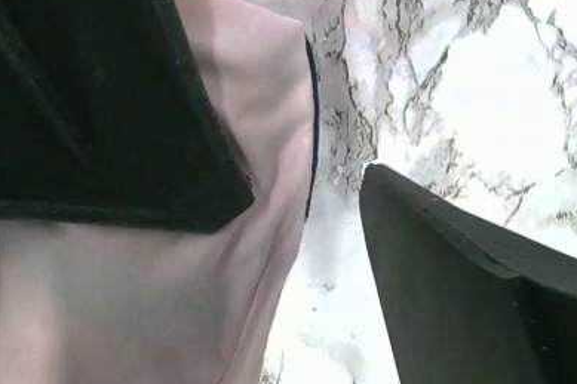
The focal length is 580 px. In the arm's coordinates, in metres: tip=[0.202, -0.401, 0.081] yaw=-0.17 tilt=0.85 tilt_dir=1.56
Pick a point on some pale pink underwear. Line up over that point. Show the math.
Pale pink underwear: pixel (181, 337)
Where the gripper would land: (189, 179)
Gap right in the picture ≈ 0.006 m
Gap up in the picture ≈ -0.024 m
Picture right, in the arm's axes = (cos(yaw), sin(yaw)) = (cos(-0.17), sin(-0.17)) = (0.986, -0.169)
Picture up, in the arm's axes = (-sin(yaw), cos(yaw)) = (0.169, 0.986)
Move = gap right × picture right + gap up × picture up = 0.006 × (0.986, -0.169) + (-0.024) × (0.169, 0.986) = (0.002, -0.025) m
Goal = tip + move = (0.202, -0.401) + (0.002, -0.025) = (0.204, -0.426) m
Length of the move = √(0.002² + (-0.025)²) = 0.025 m
Already lined up (within 0.02 m)? 0.025 ≥ 0.02, so no
